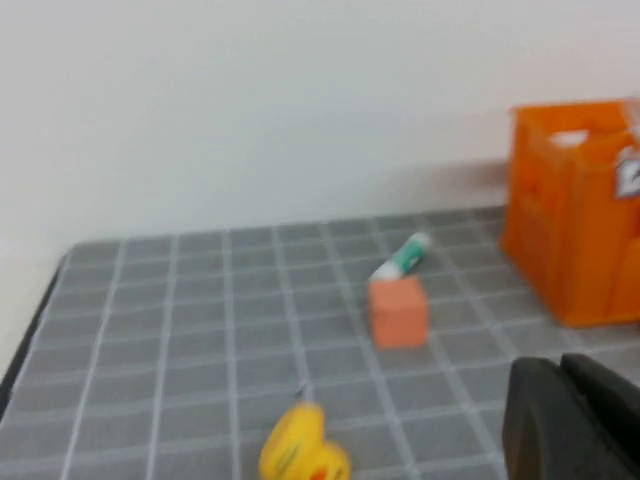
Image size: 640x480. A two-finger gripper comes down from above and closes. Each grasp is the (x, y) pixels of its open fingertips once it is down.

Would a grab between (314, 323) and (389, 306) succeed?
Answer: No

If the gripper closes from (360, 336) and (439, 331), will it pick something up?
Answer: Yes

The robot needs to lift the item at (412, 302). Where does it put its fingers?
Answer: [[356, 325], [436, 322]]

